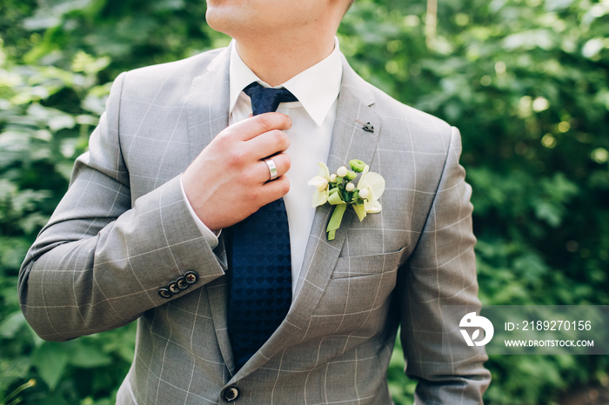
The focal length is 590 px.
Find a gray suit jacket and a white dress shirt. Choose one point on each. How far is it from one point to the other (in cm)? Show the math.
Gray suit jacket: at (336, 275), depth: about 74.2 cm
White dress shirt: at (301, 137), depth: about 78.9 cm
Difference in the image plane: about 18.5 cm
Depth difference = 78.9 - 74.2 = 4.7 cm
Straight-line distance = sqrt(difference in the image plane^2 + depth difference^2) = sqrt(18.5^2 + 4.7^2) = 19.1 cm
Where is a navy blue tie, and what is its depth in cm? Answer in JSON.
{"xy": [259, 259], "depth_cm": 72.5}
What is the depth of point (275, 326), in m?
0.734
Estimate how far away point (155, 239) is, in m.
0.673
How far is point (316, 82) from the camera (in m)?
0.792
